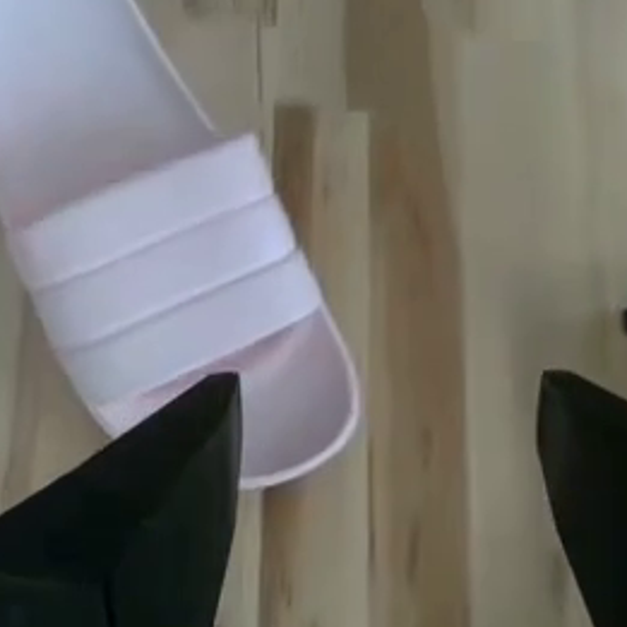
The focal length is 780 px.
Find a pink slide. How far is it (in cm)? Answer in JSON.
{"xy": [159, 260], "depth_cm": 27.3}
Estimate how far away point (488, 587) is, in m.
0.327
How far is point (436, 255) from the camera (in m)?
0.355
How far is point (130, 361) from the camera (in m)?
0.278
